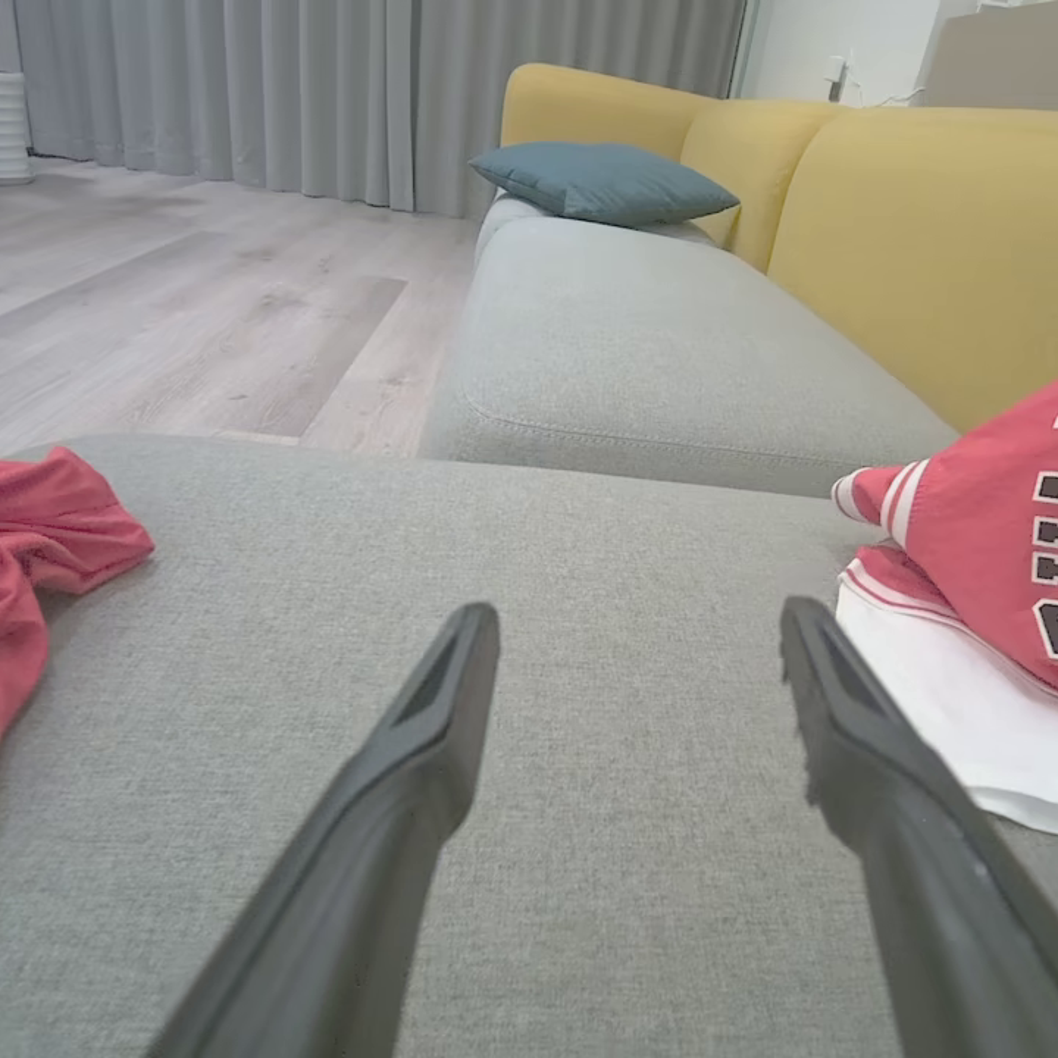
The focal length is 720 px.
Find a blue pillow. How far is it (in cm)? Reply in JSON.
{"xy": [592, 181], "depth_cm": 154.6}
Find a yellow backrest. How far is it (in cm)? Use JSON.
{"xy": [997, 232], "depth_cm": 81.5}
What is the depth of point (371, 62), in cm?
302.3
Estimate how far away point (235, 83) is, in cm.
300.5
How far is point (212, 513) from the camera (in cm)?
34.0
